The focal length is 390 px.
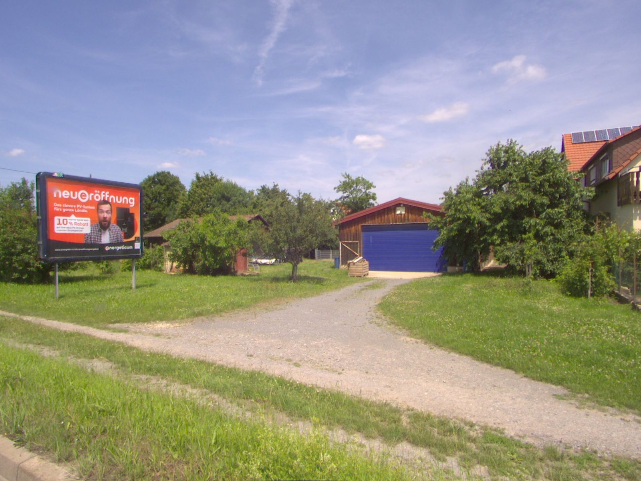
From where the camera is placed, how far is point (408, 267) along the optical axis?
27.8m

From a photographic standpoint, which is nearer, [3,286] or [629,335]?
[629,335]

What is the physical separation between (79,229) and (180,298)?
432 cm

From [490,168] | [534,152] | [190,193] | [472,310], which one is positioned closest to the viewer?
[472,310]

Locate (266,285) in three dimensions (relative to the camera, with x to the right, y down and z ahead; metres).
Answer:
(-2.26, 1.79, 16.15)

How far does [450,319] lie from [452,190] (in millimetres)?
14348

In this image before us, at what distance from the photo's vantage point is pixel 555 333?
780 cm

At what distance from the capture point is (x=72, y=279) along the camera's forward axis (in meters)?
19.4

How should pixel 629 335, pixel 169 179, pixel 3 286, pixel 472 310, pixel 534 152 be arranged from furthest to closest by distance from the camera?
pixel 169 179 → pixel 534 152 → pixel 3 286 → pixel 472 310 → pixel 629 335

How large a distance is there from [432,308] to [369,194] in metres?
53.4

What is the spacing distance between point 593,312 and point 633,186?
8016mm

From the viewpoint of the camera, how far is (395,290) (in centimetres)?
1779

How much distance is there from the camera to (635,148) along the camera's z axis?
18.9 meters

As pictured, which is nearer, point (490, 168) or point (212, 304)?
point (212, 304)

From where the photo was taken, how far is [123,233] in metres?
14.8

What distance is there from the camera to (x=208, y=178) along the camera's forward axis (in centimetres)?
5484

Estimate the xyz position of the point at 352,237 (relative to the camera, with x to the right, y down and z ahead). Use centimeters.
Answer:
(233, -25, 2946)

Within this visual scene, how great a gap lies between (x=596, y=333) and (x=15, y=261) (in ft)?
68.6

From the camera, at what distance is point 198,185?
54.1 meters

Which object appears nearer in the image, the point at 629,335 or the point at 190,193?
the point at 629,335

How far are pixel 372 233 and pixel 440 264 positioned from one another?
5154 millimetres

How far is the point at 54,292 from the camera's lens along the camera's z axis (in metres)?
14.2

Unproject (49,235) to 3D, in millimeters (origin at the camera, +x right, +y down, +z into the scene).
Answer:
(-8832, -154, 12322)
